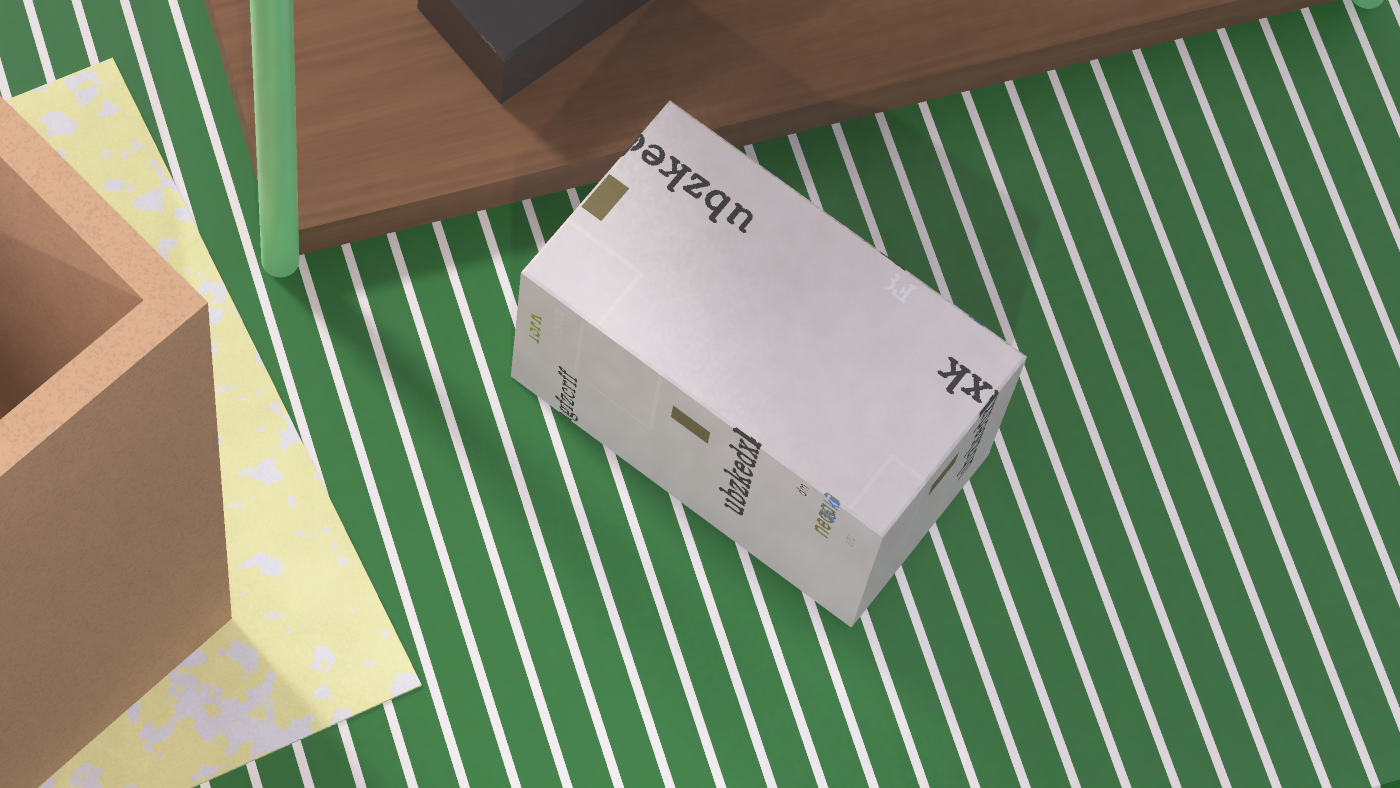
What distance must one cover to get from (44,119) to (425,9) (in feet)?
0.37

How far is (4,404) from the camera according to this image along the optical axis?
1133mm

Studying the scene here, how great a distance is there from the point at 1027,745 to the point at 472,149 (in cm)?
23.0

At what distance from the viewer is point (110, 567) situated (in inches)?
40.69

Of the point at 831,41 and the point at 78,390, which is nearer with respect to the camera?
the point at 78,390

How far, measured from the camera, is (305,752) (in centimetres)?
113.7

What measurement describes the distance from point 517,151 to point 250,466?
0.12m

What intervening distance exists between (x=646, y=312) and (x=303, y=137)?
0.13 metres

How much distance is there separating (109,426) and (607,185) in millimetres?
211

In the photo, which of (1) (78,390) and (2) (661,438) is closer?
(1) (78,390)

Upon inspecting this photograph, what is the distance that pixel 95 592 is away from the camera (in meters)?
1.04

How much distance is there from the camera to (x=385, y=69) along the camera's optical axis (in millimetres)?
1196

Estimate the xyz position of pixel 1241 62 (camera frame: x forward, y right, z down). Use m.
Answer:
(1.239, 0.160, -0.098)

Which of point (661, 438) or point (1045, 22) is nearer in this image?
point (661, 438)

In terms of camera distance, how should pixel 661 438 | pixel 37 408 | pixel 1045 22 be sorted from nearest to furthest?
pixel 37 408 < pixel 661 438 < pixel 1045 22

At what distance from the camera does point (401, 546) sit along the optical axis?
1.16m

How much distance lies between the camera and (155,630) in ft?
3.62

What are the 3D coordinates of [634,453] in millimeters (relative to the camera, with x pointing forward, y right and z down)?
(1166, -18, 17)

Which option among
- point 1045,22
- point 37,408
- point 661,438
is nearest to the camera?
point 37,408

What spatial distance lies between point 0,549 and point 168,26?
291 millimetres

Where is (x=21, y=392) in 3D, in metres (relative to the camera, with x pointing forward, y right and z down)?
(1.106, -0.179, 0.000)

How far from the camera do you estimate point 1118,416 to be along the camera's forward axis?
46.97 inches

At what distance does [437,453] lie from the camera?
3.847 ft
